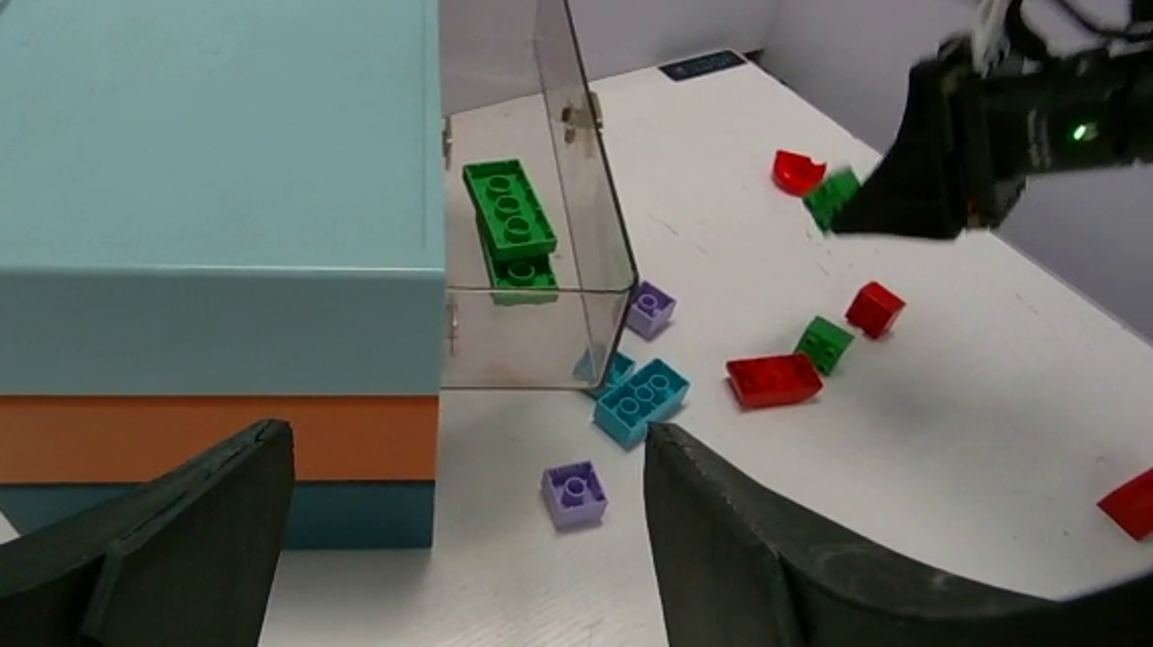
In image terms, the vertical direction the green lego at (x=510, y=212) must move to reach the small green brick at (x=823, y=341) is down.
To reach the green lego at (x=510, y=212), the small green brick at (x=823, y=341) would have to move horizontally in the image, toward the left.
